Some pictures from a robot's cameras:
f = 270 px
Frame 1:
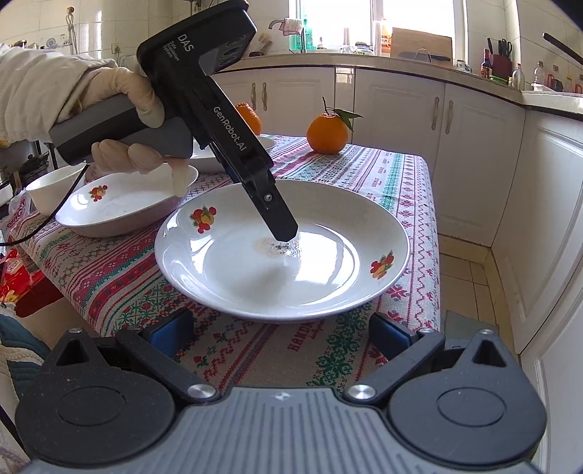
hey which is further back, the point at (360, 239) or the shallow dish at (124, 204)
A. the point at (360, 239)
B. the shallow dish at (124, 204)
B.
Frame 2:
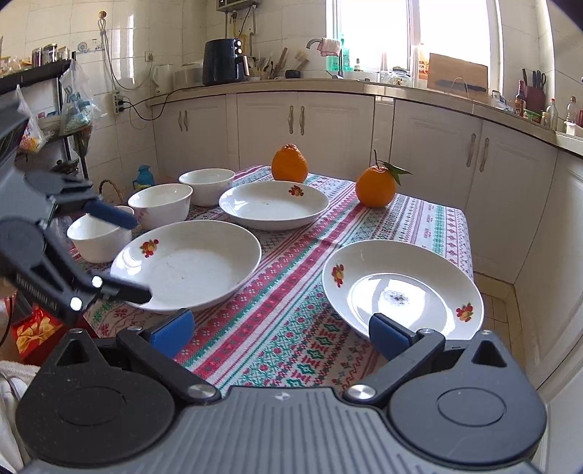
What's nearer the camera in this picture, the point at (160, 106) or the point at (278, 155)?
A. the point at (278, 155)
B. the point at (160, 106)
A.
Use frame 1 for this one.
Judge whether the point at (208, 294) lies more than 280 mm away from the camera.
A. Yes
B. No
B.
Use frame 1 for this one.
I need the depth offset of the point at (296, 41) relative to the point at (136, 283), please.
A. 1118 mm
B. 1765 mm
A.
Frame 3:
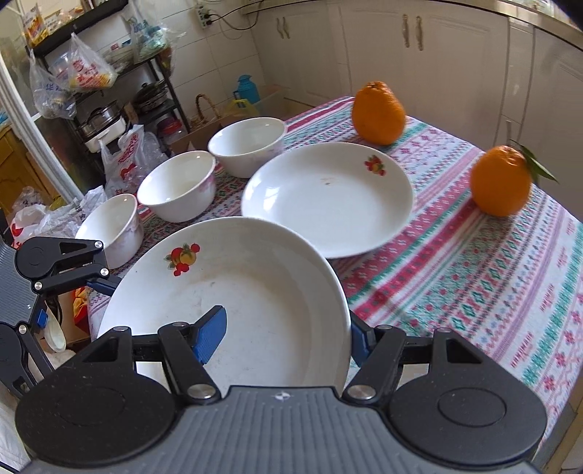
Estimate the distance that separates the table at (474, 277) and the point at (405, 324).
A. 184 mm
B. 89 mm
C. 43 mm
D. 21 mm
B.
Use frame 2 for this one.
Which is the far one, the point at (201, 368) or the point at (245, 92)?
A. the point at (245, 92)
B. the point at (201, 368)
A.
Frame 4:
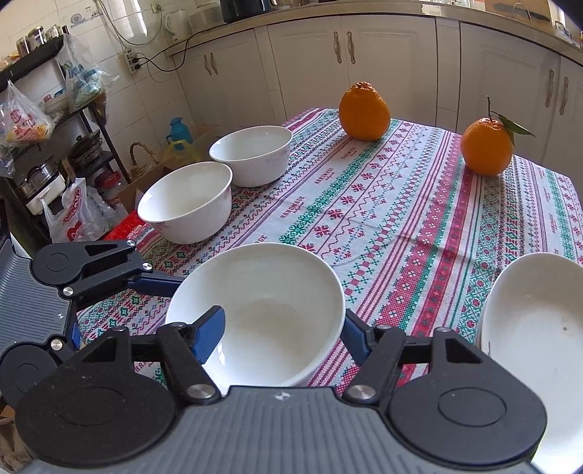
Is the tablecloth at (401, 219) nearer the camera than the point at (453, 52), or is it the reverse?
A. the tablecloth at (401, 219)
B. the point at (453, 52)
A.
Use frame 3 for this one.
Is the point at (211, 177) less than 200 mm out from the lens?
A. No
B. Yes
A.
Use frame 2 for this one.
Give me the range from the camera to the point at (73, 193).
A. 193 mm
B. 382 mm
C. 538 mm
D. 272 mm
A.
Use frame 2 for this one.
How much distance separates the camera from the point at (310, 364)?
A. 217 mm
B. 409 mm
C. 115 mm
A.
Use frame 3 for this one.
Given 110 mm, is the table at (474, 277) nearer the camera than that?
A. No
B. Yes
A.
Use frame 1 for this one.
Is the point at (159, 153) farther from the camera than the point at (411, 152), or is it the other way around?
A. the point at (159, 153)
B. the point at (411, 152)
B.
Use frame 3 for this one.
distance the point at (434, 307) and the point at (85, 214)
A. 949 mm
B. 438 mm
A.
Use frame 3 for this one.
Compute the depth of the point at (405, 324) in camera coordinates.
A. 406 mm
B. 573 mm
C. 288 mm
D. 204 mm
D.
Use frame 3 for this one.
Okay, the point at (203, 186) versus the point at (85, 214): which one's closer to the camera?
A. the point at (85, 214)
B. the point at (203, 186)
B.
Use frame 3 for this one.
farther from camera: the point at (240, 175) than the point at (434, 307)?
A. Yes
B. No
A.
